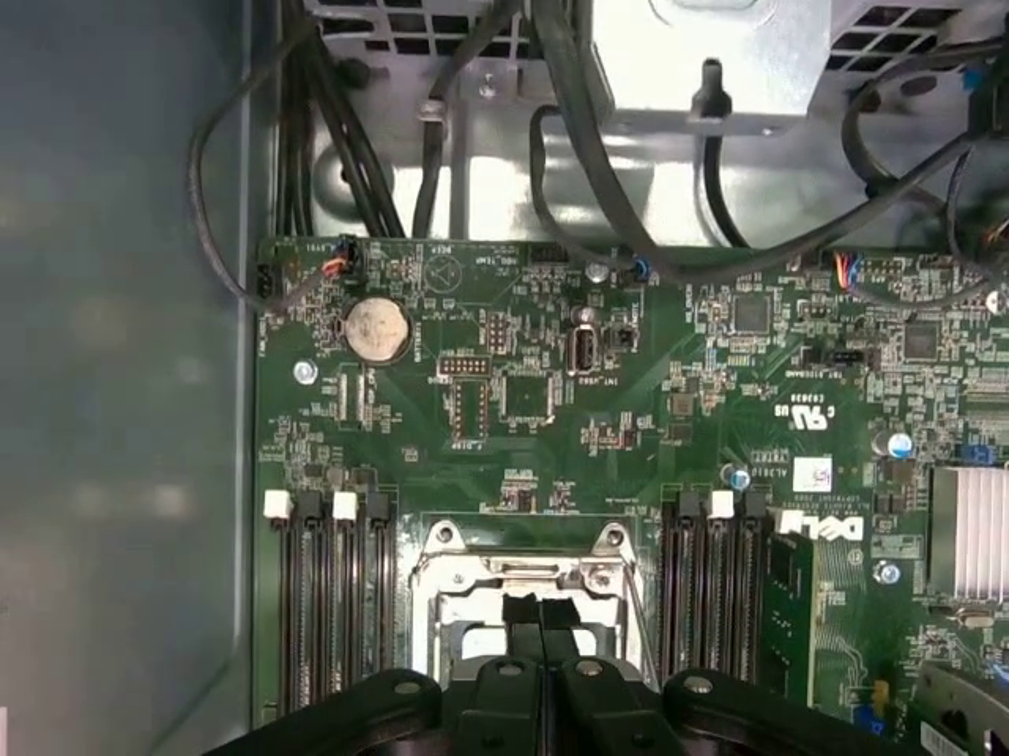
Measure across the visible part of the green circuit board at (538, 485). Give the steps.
Physical span ≈ 22.8 cm
Endpoints: (255, 479), (928, 494)
Apparent span = √((928 - 255)² + (494 - 479)²) = 673 px
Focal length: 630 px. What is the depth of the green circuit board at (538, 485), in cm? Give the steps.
Distance from the camera = focal length · physical span / apparent span = 630 · 22.8 / 673 = 21.3 cm
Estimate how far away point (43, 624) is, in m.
0.11
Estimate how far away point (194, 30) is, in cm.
16.4
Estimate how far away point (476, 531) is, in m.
0.21
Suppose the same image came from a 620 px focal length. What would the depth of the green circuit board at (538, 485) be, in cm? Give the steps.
Distance from the camera = focal length · physical span / apparent span = 620 · 22.8 / 673 = 21.0 cm
